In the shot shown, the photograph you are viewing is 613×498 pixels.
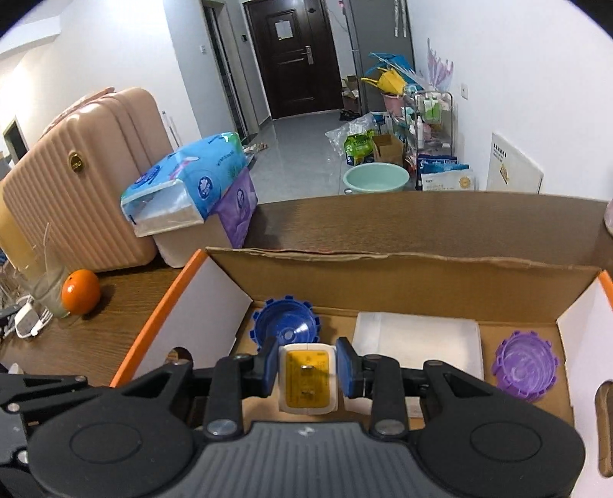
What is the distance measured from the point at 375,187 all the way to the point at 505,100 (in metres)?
1.00

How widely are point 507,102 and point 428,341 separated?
1.20 metres

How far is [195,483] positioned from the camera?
1.48 inches

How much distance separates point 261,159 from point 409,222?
2810mm

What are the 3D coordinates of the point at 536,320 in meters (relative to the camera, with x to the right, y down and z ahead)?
(0.189, 0.037, 0.178)

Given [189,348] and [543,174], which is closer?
[189,348]

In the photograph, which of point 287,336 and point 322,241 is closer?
point 287,336

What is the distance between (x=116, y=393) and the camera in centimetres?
6.1

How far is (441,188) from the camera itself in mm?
1310

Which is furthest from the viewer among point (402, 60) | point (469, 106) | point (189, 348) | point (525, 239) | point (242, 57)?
point (242, 57)

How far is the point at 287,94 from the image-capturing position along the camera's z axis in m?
3.76

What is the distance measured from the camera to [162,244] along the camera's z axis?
0.978ft

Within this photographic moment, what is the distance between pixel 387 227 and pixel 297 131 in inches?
138.65

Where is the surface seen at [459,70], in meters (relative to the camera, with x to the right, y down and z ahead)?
(0.846, -1.145, 1.106)

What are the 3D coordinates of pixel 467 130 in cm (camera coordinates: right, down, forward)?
(87.8, -80.3, 123.9)

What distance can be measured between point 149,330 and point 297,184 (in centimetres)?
220.1

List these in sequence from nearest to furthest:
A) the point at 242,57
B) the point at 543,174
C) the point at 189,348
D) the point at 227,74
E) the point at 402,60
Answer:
the point at 189,348 < the point at 543,174 < the point at 402,60 < the point at 227,74 < the point at 242,57

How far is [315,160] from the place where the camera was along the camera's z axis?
8.247 ft

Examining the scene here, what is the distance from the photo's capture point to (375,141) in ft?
6.43

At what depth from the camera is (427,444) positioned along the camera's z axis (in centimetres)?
4.8

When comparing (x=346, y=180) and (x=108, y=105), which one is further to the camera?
(x=346, y=180)

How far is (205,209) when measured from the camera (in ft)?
0.84

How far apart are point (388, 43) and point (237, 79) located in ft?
6.87
